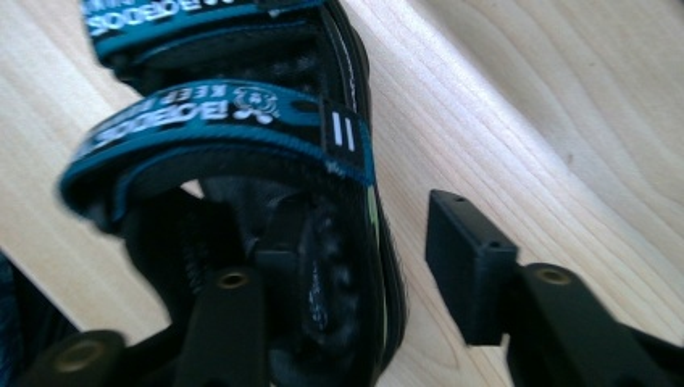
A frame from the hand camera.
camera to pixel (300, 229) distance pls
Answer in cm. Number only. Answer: 7.8
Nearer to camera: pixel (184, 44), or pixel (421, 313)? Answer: pixel (184, 44)
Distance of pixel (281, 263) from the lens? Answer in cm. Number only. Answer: 6.9
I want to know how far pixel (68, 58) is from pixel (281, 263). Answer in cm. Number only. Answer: 15.7
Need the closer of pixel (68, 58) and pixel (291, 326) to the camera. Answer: pixel (291, 326)
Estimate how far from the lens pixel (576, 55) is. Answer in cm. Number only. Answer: 15.6
